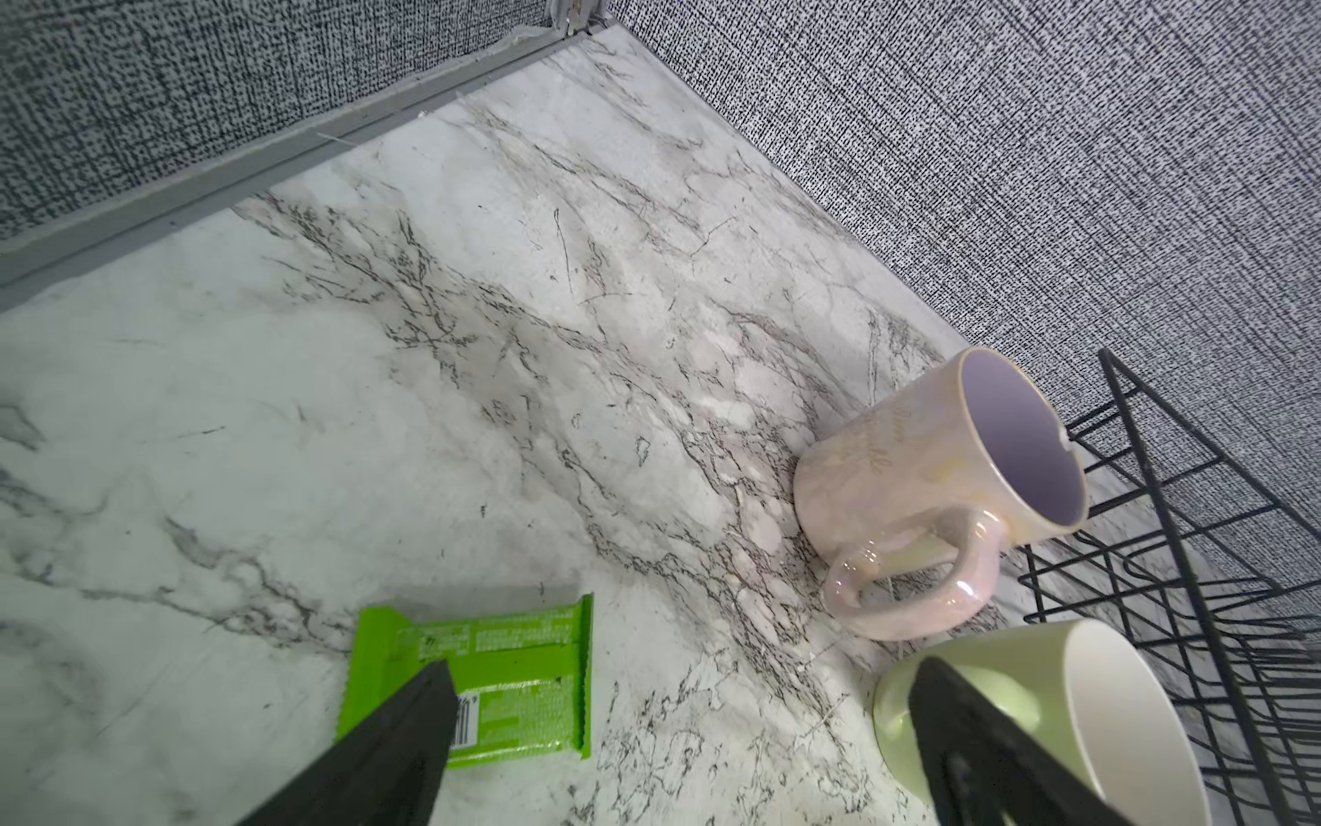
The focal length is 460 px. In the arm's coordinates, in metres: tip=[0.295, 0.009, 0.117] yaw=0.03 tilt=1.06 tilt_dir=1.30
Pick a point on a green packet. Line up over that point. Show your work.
Green packet: pixel (486, 680)
Going straight down, the gripper lands at: (550, 699)
Offset right in the picture ≈ -0.023 m
Offset up in the picture ≈ 0.006 m
Picture right, in the arm's axes = (cos(yaw), sin(yaw)) = (cos(0.03), sin(0.03)) = (1.000, 0.030)
Picture up, in the arm's axes = (-sin(yaw), cos(yaw)) = (-0.030, 1.000)
Move = offset right · picture right + offset up · picture up = -0.023 · (1.000, 0.030) + 0.006 · (-0.030, 1.000) = (-0.023, 0.005) m
Target = tip + move = (0.295, 0.009) + (-0.023, 0.005) = (0.272, 0.014) m
Distance to move = √((-0.023)² + 0.005²) = 0.024 m
Lined up before the move (within 0.02 m)? 0.024 ≥ 0.02, so no
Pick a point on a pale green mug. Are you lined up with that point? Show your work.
Pale green mug: pixel (1036, 714)
Going straight down, the gripper lands at: (550, 699)
Offset right in the picture ≈ 0.161 m
Offset up in the picture ≈ -0.007 m
Picture right, in the arm's axes = (cos(yaw), sin(yaw)) = (cos(0.03), sin(0.03)) = (1.000, 0.030)
Picture up, in the arm's axes = (-sin(yaw), cos(yaw)) = (-0.030, 1.000)
Move = offset right · picture right + offset up · picture up = 0.161 · (1.000, 0.030) + (-0.007) · (-0.030, 1.000) = (0.161, -0.002) m
Target = tip + move = (0.295, 0.009) + (0.161, -0.002) = (0.456, 0.007) m
Distance to move = √(0.161² + (-0.002)²) = 0.161 m
Lined up (within 0.02 m)? 0.161 ≥ 0.02, so no
